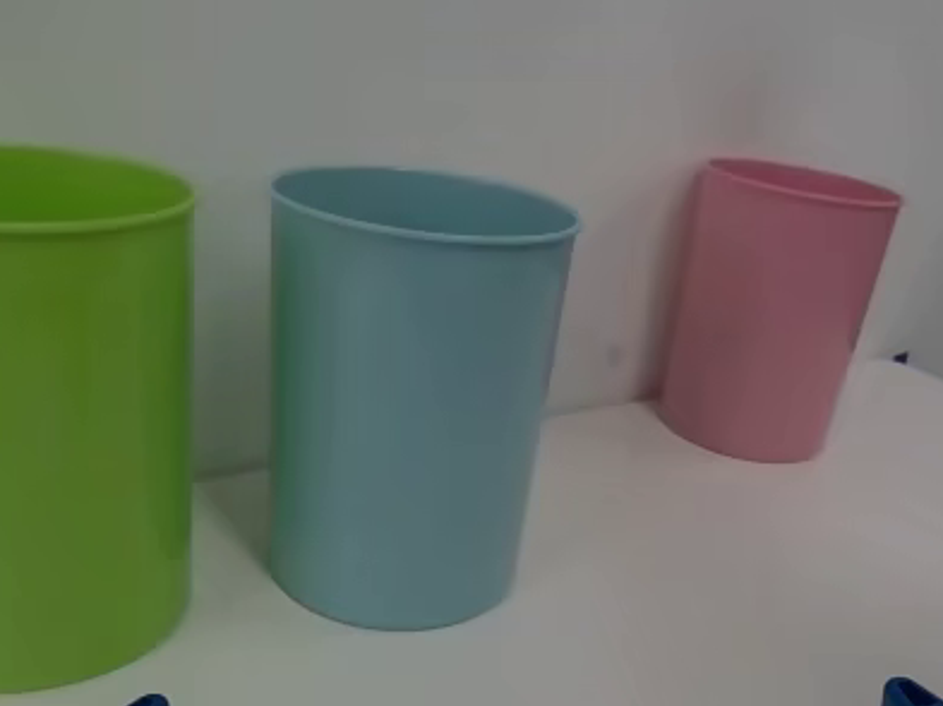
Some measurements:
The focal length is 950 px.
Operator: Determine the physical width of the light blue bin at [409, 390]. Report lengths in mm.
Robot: roughly 145 millimetres
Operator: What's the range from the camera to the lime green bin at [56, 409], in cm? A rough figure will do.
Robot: I'd say 39 centimetres.
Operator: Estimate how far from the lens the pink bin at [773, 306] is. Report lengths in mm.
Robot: 740 millimetres or so.
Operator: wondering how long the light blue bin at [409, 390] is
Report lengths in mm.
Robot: Around 270 millimetres long.
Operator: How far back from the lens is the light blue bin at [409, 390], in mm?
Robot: It's about 457 millimetres away.
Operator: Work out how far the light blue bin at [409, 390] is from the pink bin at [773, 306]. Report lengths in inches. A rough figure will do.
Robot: 15 inches or so.
